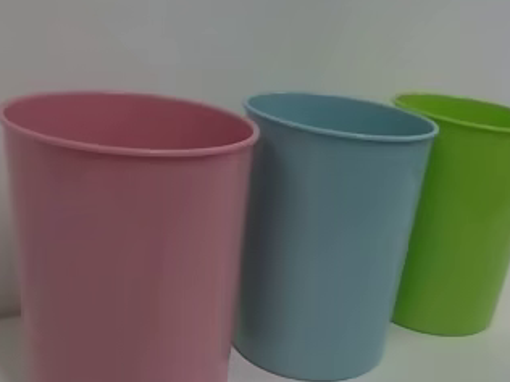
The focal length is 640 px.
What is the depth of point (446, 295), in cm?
65.8
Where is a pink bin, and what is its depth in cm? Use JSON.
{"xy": [123, 261], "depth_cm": 39.0}
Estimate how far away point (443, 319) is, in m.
0.672
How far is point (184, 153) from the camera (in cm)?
36.8
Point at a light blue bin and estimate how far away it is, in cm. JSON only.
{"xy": [333, 231], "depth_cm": 50.4}
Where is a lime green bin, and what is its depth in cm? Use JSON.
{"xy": [467, 211], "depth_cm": 61.7}
